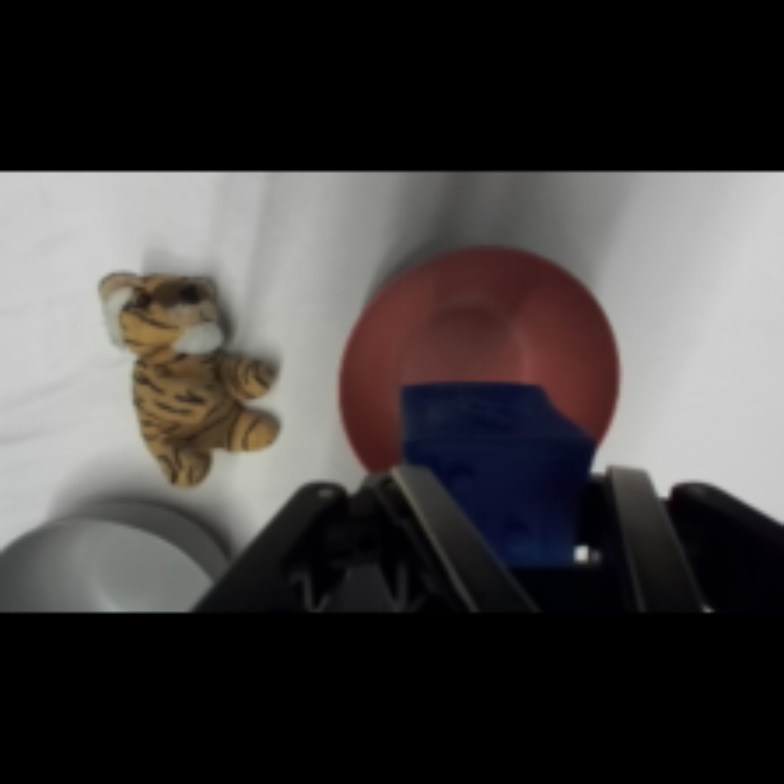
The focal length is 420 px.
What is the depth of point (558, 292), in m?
0.263
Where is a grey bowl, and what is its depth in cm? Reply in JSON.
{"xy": [96, 561], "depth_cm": 34.6}
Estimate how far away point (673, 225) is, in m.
0.301
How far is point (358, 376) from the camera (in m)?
0.282
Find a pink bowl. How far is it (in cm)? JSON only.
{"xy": [460, 323], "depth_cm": 30.6}
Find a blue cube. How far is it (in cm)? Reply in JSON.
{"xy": [495, 474], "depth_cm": 11.9}
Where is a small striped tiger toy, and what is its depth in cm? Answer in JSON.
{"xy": [190, 372], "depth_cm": 28.0}
